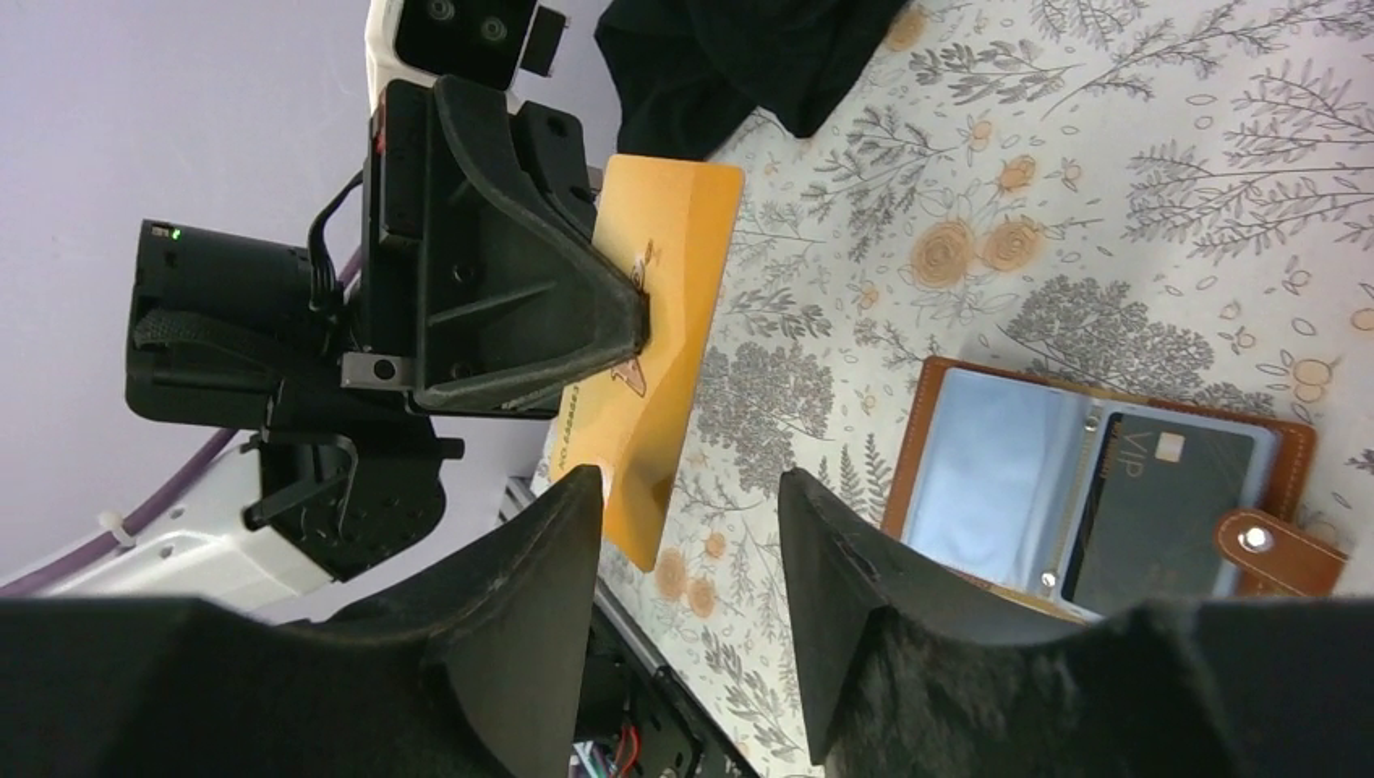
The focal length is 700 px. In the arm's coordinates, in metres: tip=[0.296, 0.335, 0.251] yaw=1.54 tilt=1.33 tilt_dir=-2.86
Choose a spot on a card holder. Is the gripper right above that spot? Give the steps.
Card holder: at (1003, 441)
Where the gripper would land: (689, 483)
Error right in the picture: about -0.044 m (measured parallel to the ground, though from here the point appears right of the landing spot)
Error up in the picture: about 0.051 m
Picture right, in the arm's axes = (cos(yaw), sin(yaw)) = (cos(1.54), sin(1.54)) = (0.031, 1.000)
Picture up, in the arm's axes = (-sin(yaw), cos(yaw)) = (-1.000, 0.031)
Move = error right * picture right + error up * picture up = -0.044 * (0.031, 1.000) + 0.051 * (-1.000, 0.031) = (-0.052, -0.042) m
Target = tip + move = (0.296, 0.335) + (-0.052, -0.042) = (0.244, 0.293) m
Length of the move = sqrt((-0.052)^2 + (-0.042)^2) = 0.067 m
Lined up (within 0.02 m)? 0.067 >= 0.02, so no
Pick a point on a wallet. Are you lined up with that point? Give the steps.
Wallet: at (1094, 498)
Where the gripper would land: (689, 483)
Error right in the picture: about -0.012 m (measured parallel to the ground, though from here the point appears right of the landing spot)
Error up in the picture: about 0.021 m (measured parallel to the ground, though from here the point appears below the landing spot)
Picture right, in the arm's axes = (cos(yaw), sin(yaw)) = (cos(1.54), sin(1.54)) = (0.031, 1.000)
Picture up, in the arm's axes = (-sin(yaw), cos(yaw)) = (-1.000, 0.031)
Move = error right * picture right + error up * picture up = -0.012 * (0.031, 1.000) + 0.021 * (-1.000, 0.031) = (-0.021, -0.011) m
Target = tip + move = (0.296, 0.335) + (-0.021, -0.011) = (0.275, 0.324) m
Length of the move = sqrt((-0.021)^2 + (-0.011)^2) = 0.024 m
Lined up (within 0.02 m)? 0.024 >= 0.02, so no
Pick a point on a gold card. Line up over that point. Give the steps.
Gold card: at (669, 201)
Where the gripper would land: (689, 483)
Error right in the picture: about 0.014 m (measured parallel to the ground, though from here the point appears left of the landing spot)
Error up in the picture: about 0.055 m
Picture right, in the arm's axes = (cos(yaw), sin(yaw)) = (cos(1.54), sin(1.54)) = (0.031, 1.000)
Picture up, in the arm's axes = (-sin(yaw), cos(yaw)) = (-1.000, 0.031)
Move = error right * picture right + error up * picture up = 0.014 * (0.031, 1.000) + 0.055 * (-1.000, 0.031) = (-0.055, 0.016) m
Target = tip + move = (0.296, 0.335) + (-0.055, 0.016) = (0.241, 0.351) m
Length of the move = sqrt((-0.055)^2 + 0.016^2) = 0.057 m
Lined up to begin with (within 0.02 m)? 0.057 >= 0.02, so no
